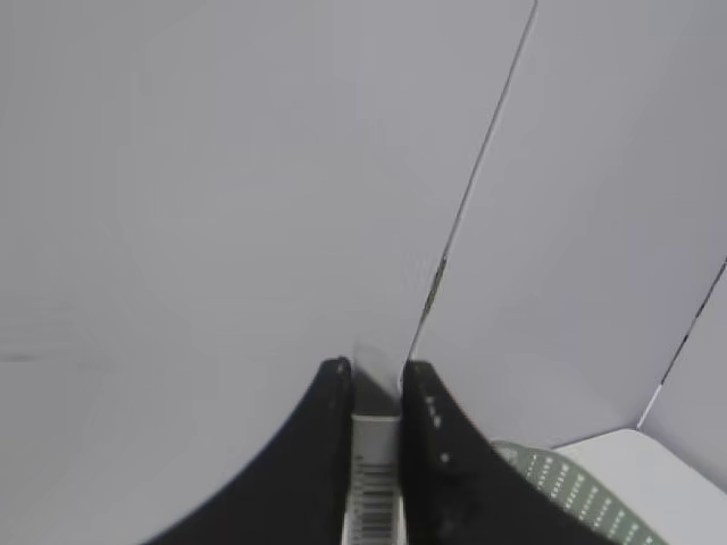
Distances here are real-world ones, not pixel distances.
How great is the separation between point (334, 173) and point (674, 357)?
51.7 centimetres

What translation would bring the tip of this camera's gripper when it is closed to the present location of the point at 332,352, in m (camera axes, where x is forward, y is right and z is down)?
(0.231, -0.022, 0.028)

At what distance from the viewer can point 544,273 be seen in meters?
0.430

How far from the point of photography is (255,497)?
0.230ft

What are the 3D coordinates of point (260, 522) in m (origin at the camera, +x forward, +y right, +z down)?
(0.064, -0.012, 0.031)

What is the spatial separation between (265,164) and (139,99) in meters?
0.063

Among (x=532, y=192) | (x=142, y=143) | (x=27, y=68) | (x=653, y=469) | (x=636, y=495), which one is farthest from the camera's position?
(x=653, y=469)

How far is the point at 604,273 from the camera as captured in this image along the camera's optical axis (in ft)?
1.559

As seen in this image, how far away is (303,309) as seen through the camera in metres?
0.323

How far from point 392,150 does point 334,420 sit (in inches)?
9.09

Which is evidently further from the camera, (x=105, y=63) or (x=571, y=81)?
(x=571, y=81)

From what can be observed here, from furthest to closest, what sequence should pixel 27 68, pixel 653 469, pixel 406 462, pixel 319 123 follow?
pixel 653 469 → pixel 319 123 → pixel 27 68 → pixel 406 462

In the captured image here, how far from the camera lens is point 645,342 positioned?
577 mm

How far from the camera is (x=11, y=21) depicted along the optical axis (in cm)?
19.9

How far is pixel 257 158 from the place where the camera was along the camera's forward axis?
0.877ft

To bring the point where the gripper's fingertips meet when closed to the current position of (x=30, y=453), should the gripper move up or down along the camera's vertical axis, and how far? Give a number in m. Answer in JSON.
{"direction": "down", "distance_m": 0.063}

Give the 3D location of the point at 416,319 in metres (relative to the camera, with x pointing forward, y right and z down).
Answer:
(0.378, 0.036, 0.046)

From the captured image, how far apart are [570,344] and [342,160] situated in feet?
1.032

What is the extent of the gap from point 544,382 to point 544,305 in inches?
3.75

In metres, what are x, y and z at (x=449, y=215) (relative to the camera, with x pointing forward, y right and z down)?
(0.349, 0.054, -0.023)

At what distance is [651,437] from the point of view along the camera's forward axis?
641 millimetres

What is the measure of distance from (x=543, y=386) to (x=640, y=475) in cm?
15.8

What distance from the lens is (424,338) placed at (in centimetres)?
39.2

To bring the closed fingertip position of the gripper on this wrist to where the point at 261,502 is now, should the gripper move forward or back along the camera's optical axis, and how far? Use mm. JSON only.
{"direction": "back", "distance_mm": 51}

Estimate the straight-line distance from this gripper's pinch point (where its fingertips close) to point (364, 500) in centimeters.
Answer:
1.9

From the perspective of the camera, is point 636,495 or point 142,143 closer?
point 142,143

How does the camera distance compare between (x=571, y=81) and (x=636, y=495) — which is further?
(x=636, y=495)
